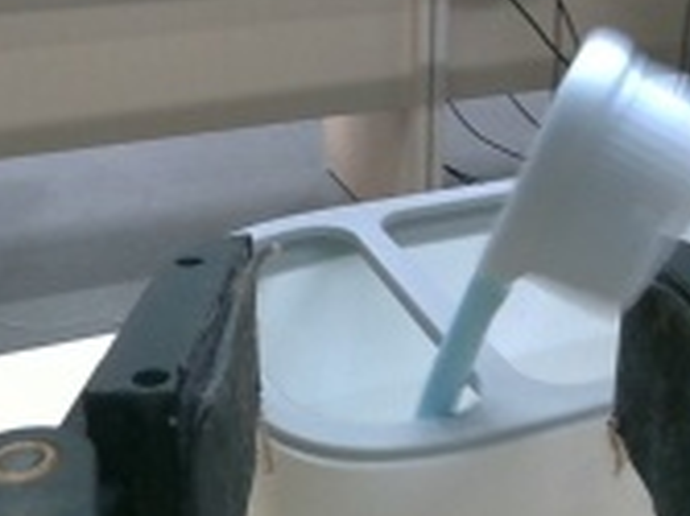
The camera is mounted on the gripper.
Q1. Between point (336, 452) and point (307, 175), which is at greater depth?
A1. point (307, 175)

Q2. Which is more close to camera, point (402, 158) or point (299, 146)?
A2. point (402, 158)

Q3. the depth at point (328, 14)? (Unit: feet) Round it. Number only.
A3. 5

Q4. Need to know the nearer one: point (464, 476) or point (361, 175).
A4. point (464, 476)

Q5. Point (328, 14) from point (336, 452), distance? (Unit: feet) Round it. Number only.
A5. 5

Q6. How far apart are point (299, 146) and point (402, 158) in real space, point to point? (Unit: feet) Round it. Number only.
A6. 3

